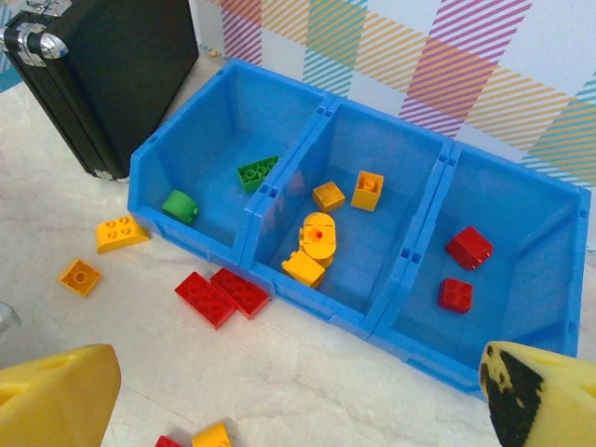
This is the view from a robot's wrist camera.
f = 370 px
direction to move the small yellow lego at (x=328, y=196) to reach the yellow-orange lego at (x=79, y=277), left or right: left
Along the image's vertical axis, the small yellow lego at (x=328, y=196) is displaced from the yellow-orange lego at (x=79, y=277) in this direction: up.
